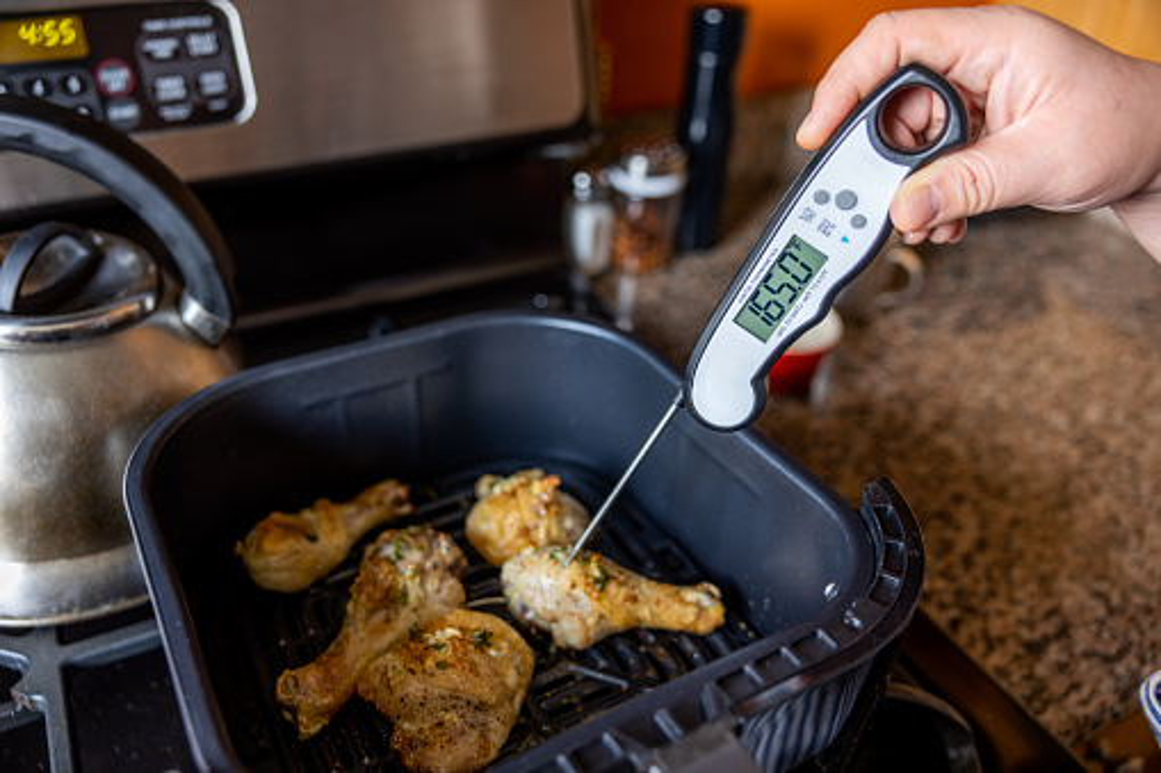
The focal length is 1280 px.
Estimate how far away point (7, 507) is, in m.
0.56
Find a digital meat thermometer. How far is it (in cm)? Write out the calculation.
Pixel: (801, 261)
Endpoints: (569, 557), (938, 78)
Span in the image = √((938 - 569)² + (557 - 78)²) = 605 px
Real span ≈ 24.0 cm
Depth = focal length × real span / span in the image = 1280 × 24.0 / 605 = 50.8 cm
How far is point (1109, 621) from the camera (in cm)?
65.8
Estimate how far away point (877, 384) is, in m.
0.84
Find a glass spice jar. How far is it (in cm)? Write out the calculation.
Pixel: (646, 201)
Endpoints: (637, 272), (655, 137)
Span in the image = √((655 - 637)² + (272 - 137)²) = 136 px
Real span ≈ 9.5 cm
Depth = focal length × real span / span in the image = 1280 × 9.5 / 136 = 89.4 cm
